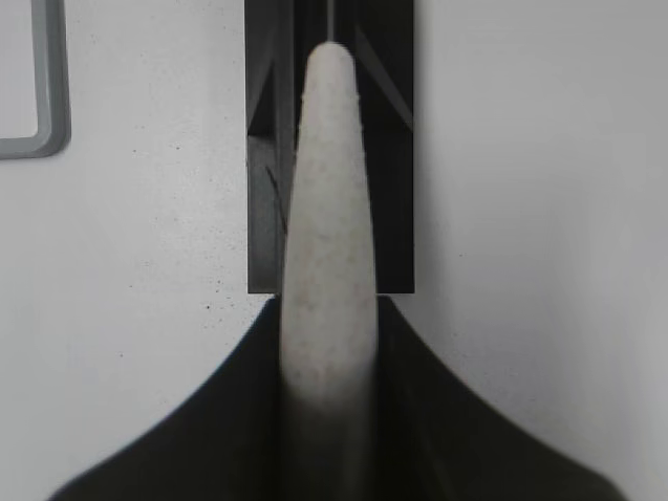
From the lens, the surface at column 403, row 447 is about 7.5 centimeters away.
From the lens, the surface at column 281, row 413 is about 9.2 centimeters away.
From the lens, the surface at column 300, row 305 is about 9.5 centimeters away.
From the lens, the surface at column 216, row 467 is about 6.2 centimeters away.
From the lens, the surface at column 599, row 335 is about 24.4 centimeters away.
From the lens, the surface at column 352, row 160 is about 10.3 centimeters away.
